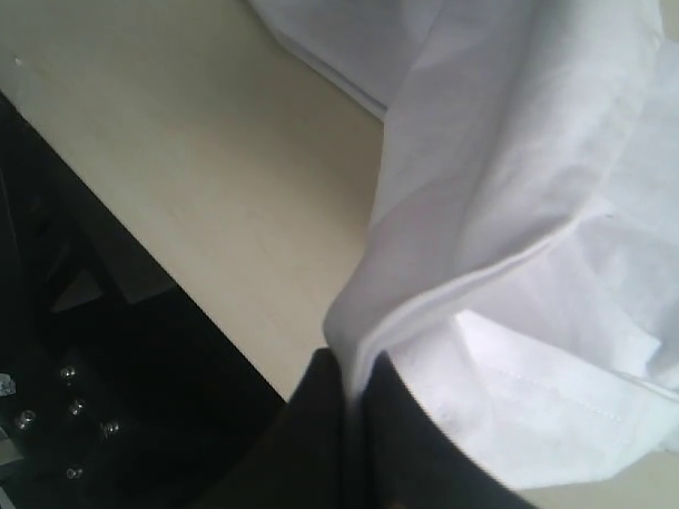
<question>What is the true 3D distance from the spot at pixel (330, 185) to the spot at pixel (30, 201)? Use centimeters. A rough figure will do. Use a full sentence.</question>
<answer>The real-world distance between the spot at pixel (330, 185) and the spot at pixel (30, 201) is approximately 29 centimeters.</answer>
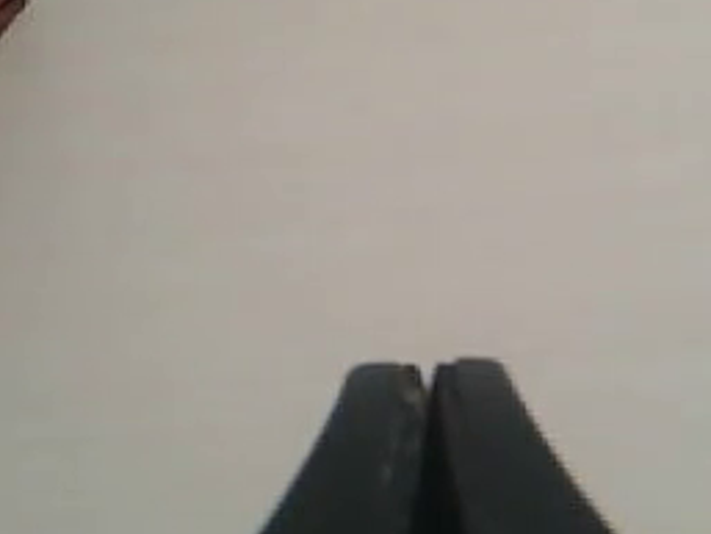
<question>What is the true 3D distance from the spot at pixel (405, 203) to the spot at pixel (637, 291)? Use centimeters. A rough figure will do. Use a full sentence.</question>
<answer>The real-world distance between the spot at pixel (405, 203) and the spot at pixel (637, 291) is approximately 9 centimeters.</answer>
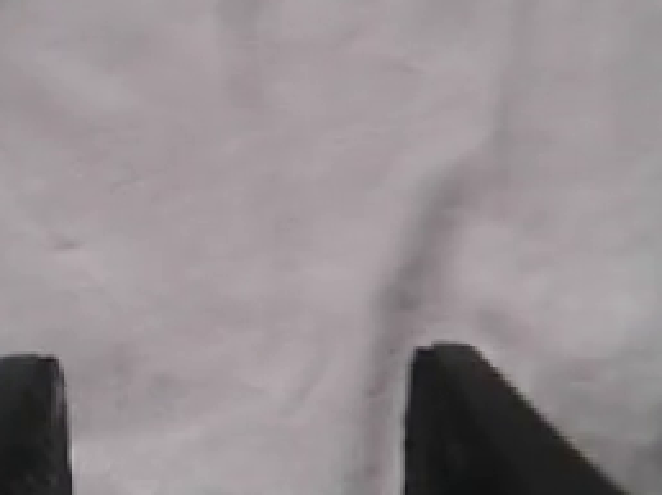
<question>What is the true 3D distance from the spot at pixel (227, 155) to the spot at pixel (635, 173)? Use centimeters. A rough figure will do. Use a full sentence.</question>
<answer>The real-world distance between the spot at pixel (227, 155) and the spot at pixel (635, 173) is approximately 6 centimeters.</answer>
